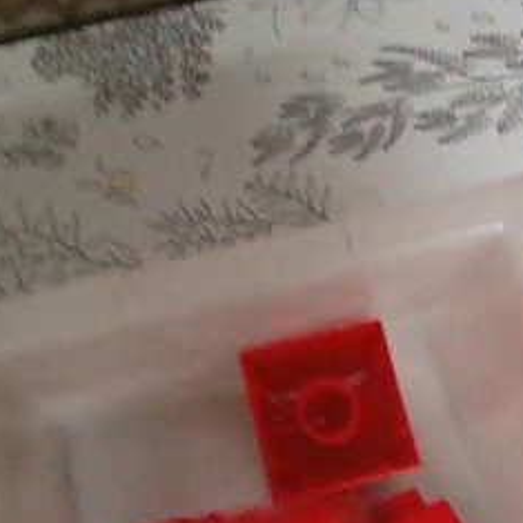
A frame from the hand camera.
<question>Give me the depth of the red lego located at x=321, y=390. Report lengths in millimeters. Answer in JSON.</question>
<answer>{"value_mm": 183}</answer>
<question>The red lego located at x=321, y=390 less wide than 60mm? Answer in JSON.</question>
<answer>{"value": true}</answer>
